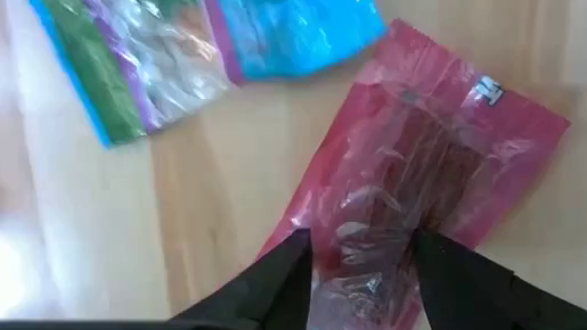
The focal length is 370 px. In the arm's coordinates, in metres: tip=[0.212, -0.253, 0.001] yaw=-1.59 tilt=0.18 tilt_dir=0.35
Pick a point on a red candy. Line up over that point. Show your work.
Red candy: at (420, 188)
Where the gripper would land: (365, 244)
Offset right in the image: about 0.015 m
Offset up in the image: about 0.017 m
Image right, in the arm's axes = (cos(yaw), sin(yaw)) = (cos(-1.59), sin(-1.59)) = (-0.019, -1.000)
Image up, in the arm's axes = (-sin(yaw), cos(yaw)) = (1.000, -0.019)
Move = offset right * image right + offset up * image up = 0.015 * (-0.019, -1.000) + 0.017 * (1.000, -0.019) = (0.017, -0.015) m
New position = tip + move = (0.212, -0.253) + (0.017, -0.015) = (0.229, -0.268) m
Distance to move = sqrt(0.017^2 + (-0.015)^2) = 0.023 m
Lined up already (within 0.02 m)? 0.023 >= 0.02, so no
